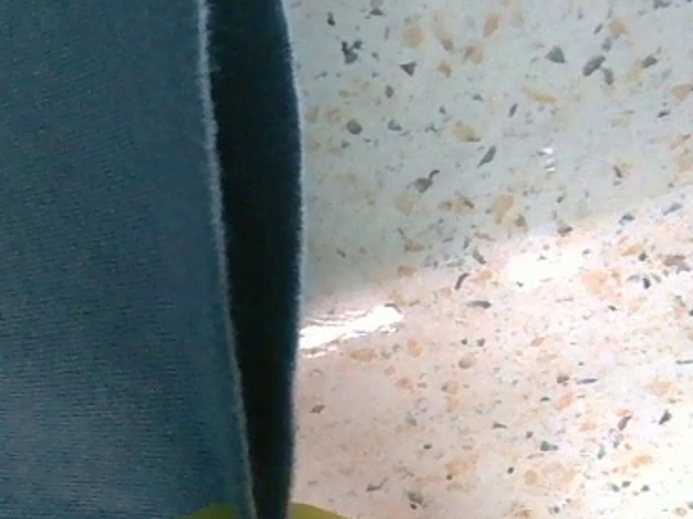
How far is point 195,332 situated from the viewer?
0.388 ft

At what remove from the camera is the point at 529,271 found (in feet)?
0.421

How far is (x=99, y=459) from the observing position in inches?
5.08

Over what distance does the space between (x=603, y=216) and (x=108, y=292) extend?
0.081 m

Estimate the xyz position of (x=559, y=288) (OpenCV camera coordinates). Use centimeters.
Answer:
(3.5, 0.5, 13.0)

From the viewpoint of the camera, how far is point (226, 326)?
0.117 metres

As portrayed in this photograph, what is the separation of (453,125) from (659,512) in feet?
0.282

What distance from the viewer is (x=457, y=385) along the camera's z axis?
0.446ft

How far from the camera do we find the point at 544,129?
0.120 m

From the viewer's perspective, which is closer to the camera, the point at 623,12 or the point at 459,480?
the point at 623,12

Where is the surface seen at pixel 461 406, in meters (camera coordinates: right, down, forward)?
(0.020, 0.027, 0.137)

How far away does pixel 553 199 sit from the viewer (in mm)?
124

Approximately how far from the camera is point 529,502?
0.146m

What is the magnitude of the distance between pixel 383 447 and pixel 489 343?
0.028m

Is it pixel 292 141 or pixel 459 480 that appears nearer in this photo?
pixel 292 141

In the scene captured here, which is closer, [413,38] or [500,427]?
[413,38]

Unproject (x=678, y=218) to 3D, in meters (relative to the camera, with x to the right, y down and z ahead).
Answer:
(0.053, -0.006, 0.126)

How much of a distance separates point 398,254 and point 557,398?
0.040m

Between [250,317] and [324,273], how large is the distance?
0.015 meters

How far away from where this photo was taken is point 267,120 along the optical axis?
11.3 centimetres

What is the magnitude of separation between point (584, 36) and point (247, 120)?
2.03 inches
